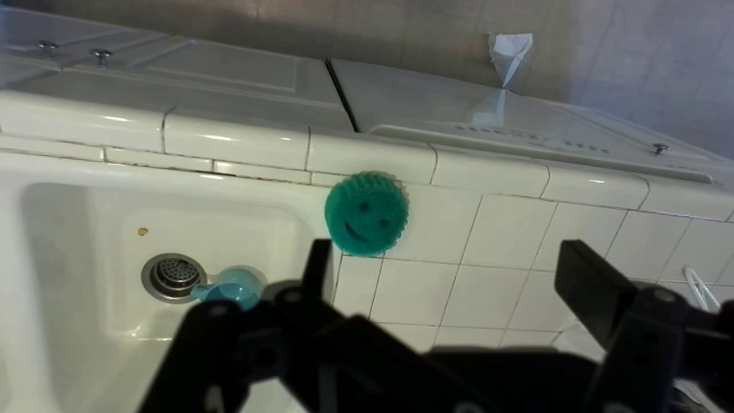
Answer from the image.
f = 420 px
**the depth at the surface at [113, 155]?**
45.8 cm.

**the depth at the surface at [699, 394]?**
71.9 cm.

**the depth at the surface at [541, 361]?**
9.4 cm.

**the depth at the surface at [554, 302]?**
66.3 cm.

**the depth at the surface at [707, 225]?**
63.9 cm.

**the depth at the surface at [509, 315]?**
66.1 cm.

